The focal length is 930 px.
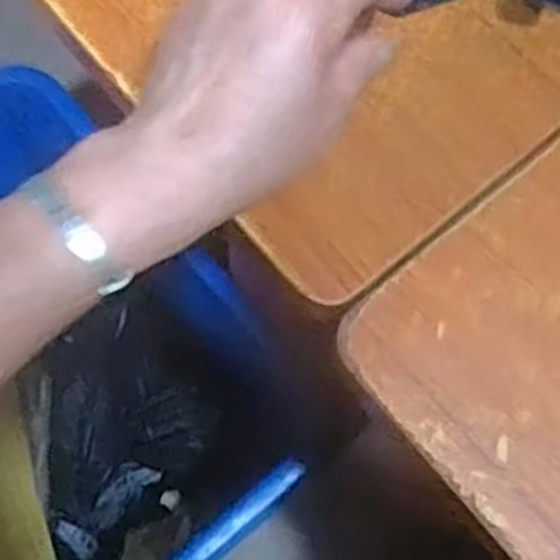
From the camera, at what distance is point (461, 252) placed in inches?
16.18

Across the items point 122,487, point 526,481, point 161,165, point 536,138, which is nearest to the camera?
point 161,165

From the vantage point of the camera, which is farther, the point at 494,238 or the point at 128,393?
the point at 128,393

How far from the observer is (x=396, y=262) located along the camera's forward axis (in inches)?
16.11

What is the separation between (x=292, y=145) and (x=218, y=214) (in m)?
0.038

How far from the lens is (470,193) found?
42.0 centimetres

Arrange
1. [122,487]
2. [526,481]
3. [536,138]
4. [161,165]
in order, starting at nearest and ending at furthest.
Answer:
[161,165]
[526,481]
[536,138]
[122,487]

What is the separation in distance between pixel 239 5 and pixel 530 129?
165mm

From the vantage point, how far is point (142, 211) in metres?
0.328

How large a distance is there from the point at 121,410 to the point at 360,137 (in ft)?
1.797

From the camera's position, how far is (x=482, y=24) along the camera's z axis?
449 millimetres

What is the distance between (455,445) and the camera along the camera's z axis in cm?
38.7

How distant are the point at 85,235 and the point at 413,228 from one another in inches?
6.18

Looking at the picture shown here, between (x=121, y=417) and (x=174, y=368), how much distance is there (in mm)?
69

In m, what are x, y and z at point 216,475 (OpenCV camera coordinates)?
(-0.062, 0.190, 0.916)

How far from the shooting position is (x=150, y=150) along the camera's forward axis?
331mm

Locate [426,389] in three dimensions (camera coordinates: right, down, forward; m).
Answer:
(0.060, 0.045, 0.392)

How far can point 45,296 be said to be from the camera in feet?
1.046

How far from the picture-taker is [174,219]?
0.332 meters

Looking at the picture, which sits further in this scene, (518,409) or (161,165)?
(518,409)

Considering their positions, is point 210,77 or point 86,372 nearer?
point 210,77

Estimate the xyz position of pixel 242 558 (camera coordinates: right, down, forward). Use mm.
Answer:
(-37, 269, 921)

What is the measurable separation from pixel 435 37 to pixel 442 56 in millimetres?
11
